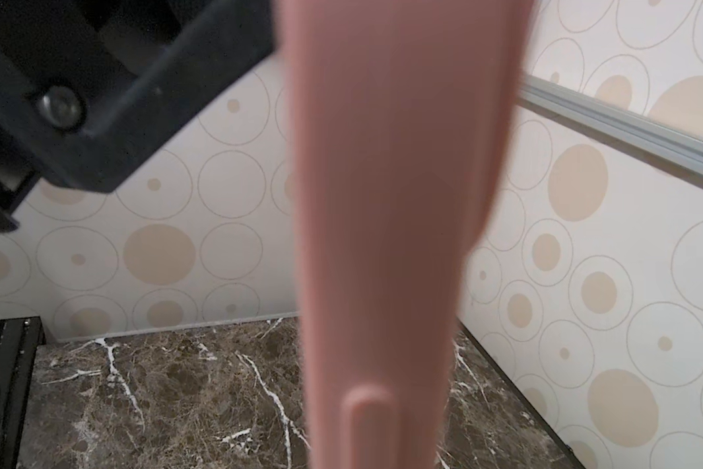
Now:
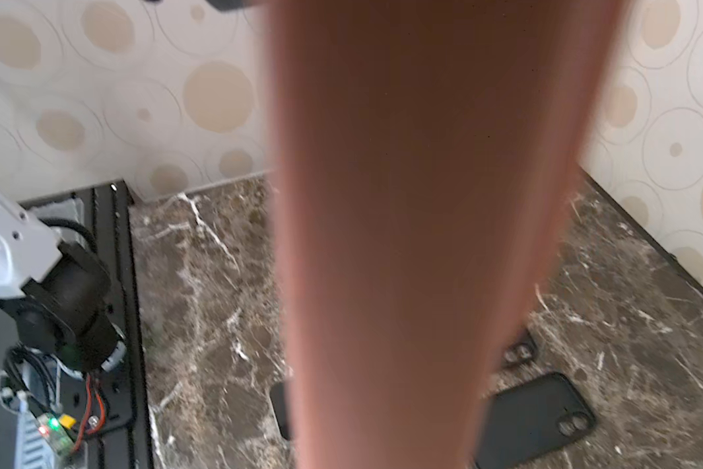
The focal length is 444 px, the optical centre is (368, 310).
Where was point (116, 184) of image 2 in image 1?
[30, 320]
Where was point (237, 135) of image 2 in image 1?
[172, 289]
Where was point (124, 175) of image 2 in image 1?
[42, 312]
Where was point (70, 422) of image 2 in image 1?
out of view
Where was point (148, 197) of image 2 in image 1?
[62, 337]
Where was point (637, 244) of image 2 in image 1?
[537, 433]
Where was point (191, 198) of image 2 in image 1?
[110, 344]
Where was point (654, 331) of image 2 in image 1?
out of view
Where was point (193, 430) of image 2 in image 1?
out of view
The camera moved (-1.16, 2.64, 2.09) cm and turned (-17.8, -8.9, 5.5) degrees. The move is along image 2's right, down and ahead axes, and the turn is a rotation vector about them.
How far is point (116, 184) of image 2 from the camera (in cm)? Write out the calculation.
In image 1: (30, 320)
Lens distortion: small, but non-square pixels can throw off triangulation
Estimated depth ~ 70.3 cm
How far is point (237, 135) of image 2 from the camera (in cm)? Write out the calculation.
In image 1: (172, 289)
Lens distortion: small, but non-square pixels can throw off triangulation
Estimated depth ~ 72.9 cm
